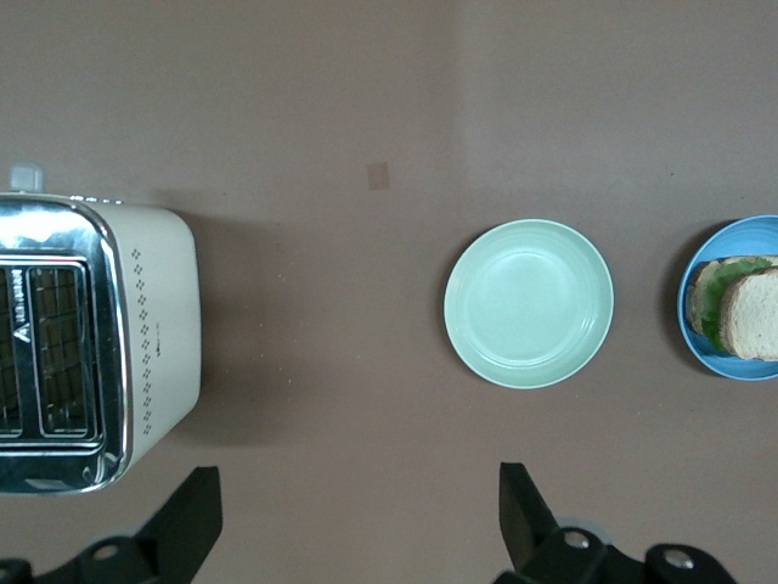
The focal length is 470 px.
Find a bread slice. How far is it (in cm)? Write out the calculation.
Pixel: (749, 304)
Opposite edges: (748, 275), (748, 358)
Apparent span = 358 - 275 = 83 px
Actual span ≈ 9.3 cm
Depth = focal length · actual span / apparent span = 470 · 9.3 / 83 = 52.7 cm
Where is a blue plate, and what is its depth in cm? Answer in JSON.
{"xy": [751, 236], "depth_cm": 55.6}
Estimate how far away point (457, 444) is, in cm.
58.9
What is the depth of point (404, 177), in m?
0.54
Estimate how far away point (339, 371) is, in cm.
57.1
